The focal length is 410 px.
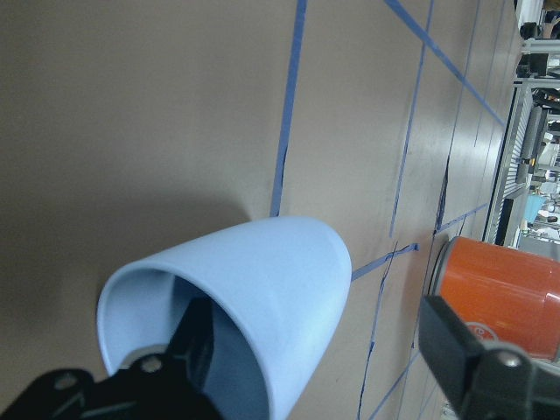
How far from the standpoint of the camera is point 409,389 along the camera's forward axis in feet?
2.463

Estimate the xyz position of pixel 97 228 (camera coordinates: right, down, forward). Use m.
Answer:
(-0.069, 0.007, 0.149)

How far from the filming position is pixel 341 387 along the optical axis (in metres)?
0.423

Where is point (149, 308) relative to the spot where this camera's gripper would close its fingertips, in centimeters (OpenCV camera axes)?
(-6.9, 0.3, 1.1)

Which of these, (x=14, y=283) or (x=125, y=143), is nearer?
(x=14, y=283)

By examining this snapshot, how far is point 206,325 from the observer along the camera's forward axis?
139mm

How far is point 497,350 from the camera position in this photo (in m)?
0.108

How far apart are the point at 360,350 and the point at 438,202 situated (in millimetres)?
299

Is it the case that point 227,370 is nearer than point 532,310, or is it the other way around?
point 227,370

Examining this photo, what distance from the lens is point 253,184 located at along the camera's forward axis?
0.224 meters

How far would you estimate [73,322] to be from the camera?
148mm

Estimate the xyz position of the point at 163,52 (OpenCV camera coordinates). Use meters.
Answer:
(-0.048, -0.060, 0.157)

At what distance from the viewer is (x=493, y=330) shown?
0.664 meters

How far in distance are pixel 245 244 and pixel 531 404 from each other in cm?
9.8

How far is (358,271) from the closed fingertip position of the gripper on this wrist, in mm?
243

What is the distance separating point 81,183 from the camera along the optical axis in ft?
0.461

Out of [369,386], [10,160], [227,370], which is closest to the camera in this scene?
[10,160]

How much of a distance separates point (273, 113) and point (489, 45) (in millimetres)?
679

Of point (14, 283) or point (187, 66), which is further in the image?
point (187, 66)

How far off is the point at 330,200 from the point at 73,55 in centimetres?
21.1

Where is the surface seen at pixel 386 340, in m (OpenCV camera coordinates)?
(0.131, 0.174, 0.539)

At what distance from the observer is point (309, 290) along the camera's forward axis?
158 millimetres

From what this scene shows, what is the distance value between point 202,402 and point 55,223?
0.290 feet

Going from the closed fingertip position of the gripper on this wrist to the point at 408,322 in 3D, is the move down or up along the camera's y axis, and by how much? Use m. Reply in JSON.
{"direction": "down", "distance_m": 0.136}

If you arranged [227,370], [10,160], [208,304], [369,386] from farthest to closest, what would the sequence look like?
[369,386]
[227,370]
[208,304]
[10,160]

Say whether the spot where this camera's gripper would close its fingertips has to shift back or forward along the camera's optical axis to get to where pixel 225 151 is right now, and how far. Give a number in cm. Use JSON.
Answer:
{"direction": "forward", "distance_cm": 4.0}
